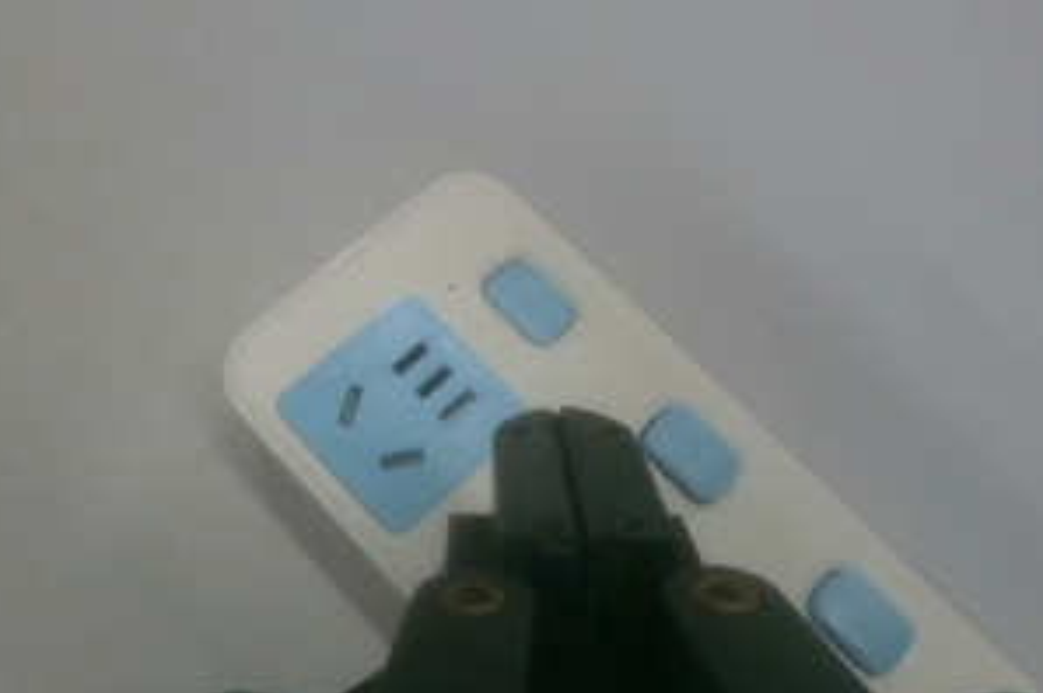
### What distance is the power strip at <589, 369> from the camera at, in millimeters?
About 146 millimeters

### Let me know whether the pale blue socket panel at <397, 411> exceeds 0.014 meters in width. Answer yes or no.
Yes

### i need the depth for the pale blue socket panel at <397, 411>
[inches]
About 5.5 inches

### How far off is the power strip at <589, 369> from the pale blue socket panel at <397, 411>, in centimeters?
About 3.7 centimeters

